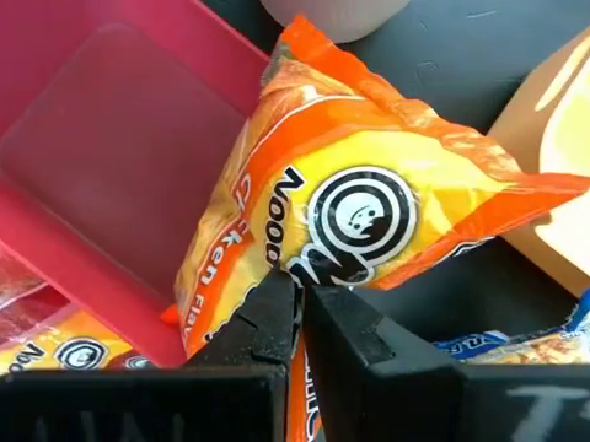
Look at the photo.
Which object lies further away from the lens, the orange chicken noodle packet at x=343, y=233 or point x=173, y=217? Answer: point x=173, y=217
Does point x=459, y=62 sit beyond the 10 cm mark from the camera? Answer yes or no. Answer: yes
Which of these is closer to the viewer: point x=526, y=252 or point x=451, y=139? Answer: point x=451, y=139
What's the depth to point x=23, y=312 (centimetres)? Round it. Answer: roughly 17 cm
